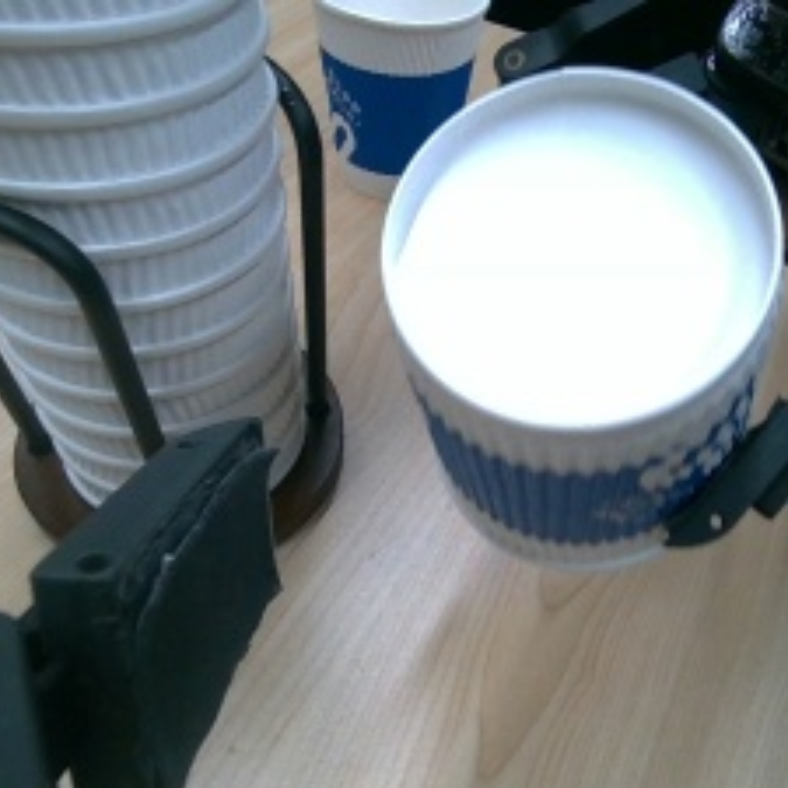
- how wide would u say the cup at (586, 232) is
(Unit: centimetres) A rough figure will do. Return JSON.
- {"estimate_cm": 5}
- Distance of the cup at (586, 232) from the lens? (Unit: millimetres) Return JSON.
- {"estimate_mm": 117}
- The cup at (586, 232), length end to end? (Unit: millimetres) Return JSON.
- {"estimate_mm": 91}
